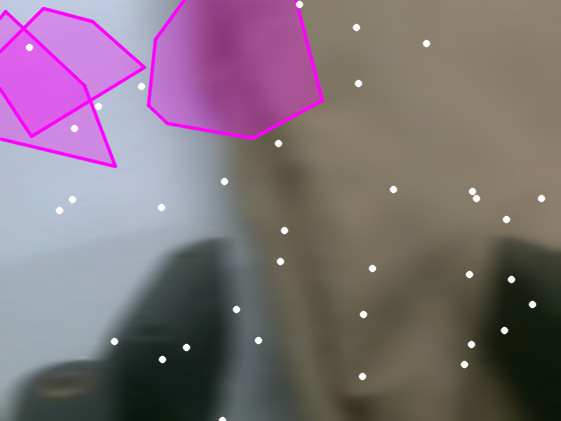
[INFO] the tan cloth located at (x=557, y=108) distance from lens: 12.3 centimeters
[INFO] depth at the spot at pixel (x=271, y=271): 9.6 centimeters
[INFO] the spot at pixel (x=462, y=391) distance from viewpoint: 8.7 centimeters
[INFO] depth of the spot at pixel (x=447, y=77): 11.7 centimeters
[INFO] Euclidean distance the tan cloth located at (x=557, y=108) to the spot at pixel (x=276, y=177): 6.8 centimeters
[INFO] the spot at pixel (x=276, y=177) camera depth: 10.3 centimeters
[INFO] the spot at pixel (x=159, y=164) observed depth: 12.0 centimeters
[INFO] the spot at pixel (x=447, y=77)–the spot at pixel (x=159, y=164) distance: 6.3 centimeters
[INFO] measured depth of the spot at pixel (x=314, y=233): 9.5 centimeters
